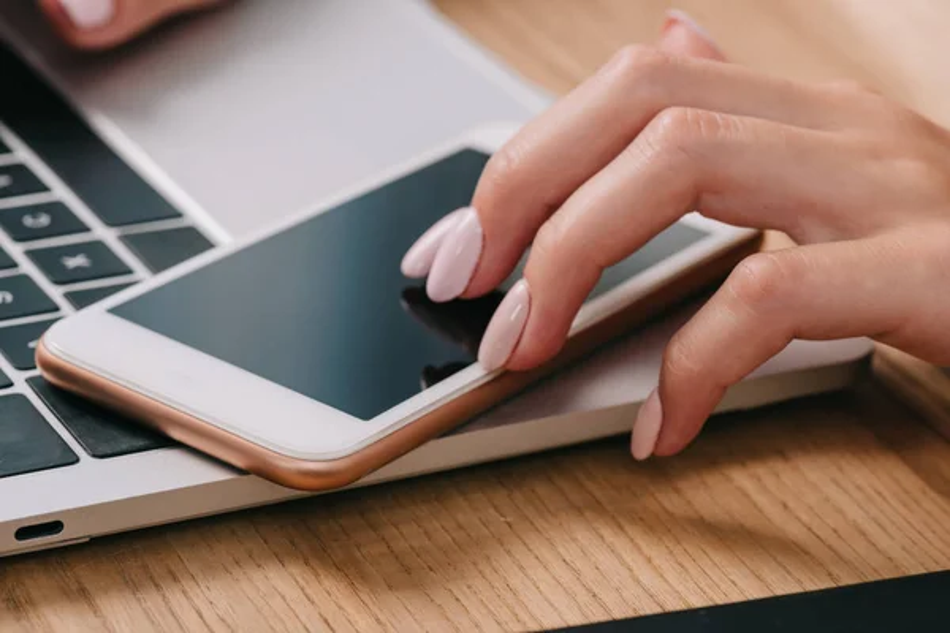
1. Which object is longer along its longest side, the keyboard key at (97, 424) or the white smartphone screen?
white smartphone screen
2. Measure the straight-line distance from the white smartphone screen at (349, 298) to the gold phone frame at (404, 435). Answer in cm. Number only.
4
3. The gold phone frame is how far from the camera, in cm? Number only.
34
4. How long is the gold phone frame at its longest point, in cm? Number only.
12
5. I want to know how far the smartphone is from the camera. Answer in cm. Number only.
36
